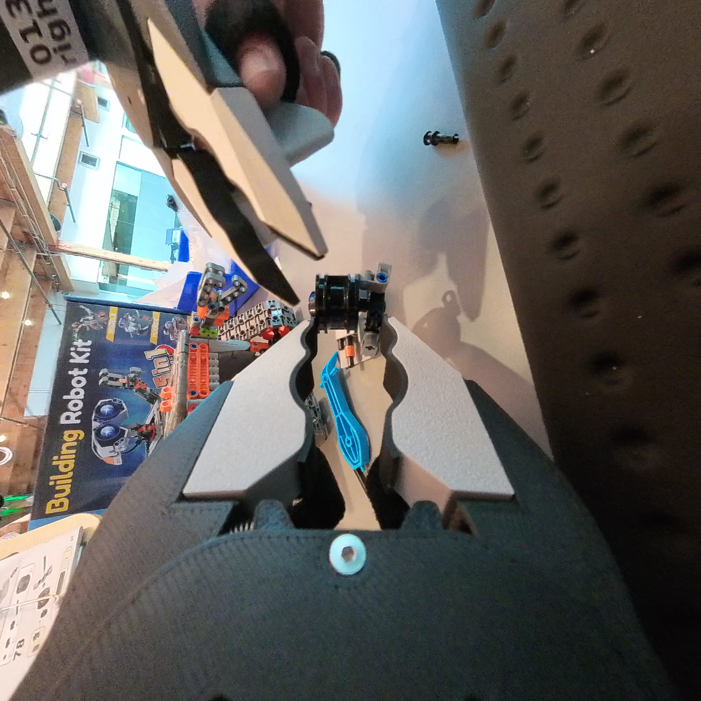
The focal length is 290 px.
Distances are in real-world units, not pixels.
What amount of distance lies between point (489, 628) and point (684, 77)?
0.14 metres

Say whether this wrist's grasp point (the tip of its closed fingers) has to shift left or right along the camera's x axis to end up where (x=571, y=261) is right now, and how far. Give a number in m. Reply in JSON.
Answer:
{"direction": "right", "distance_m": 0.075}

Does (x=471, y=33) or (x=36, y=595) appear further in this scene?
(x=36, y=595)

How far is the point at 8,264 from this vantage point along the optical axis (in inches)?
180.67

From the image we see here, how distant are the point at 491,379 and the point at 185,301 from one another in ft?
1.61

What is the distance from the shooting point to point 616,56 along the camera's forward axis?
94 mm

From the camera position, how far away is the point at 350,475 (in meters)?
0.23

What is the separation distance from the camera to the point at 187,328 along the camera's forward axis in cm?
43.4

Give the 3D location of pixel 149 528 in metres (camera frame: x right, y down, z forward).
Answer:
(-0.039, 0.034, 0.056)

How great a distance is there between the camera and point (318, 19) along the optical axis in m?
0.15

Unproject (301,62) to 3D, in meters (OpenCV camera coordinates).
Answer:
(-0.024, -0.144, 0.148)

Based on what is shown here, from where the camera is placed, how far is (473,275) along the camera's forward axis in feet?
0.50

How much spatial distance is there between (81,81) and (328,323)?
770.2cm

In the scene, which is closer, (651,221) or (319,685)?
(319,685)

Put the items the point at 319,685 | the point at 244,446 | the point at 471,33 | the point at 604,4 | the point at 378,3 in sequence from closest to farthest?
the point at 319,685 → the point at 244,446 → the point at 604,4 → the point at 471,33 → the point at 378,3

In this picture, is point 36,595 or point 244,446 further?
point 36,595

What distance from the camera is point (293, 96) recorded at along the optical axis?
0.14 meters

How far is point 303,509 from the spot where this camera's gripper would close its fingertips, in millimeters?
128

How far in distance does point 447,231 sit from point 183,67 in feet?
0.45

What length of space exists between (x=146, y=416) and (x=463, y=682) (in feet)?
1.48

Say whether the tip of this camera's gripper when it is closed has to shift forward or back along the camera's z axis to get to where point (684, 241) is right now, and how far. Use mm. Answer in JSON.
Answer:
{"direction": "back", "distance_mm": 73}

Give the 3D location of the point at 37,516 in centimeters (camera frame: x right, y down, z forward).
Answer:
(-34.0, 18.1, 32.0)

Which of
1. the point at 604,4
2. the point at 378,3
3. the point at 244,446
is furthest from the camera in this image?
the point at 378,3

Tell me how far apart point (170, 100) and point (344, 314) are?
0.12 metres

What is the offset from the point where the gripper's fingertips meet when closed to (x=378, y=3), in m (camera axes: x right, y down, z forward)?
(0.024, -0.281, 0.099)

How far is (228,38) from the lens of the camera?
4.57 inches

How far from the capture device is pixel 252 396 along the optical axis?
8.7 centimetres
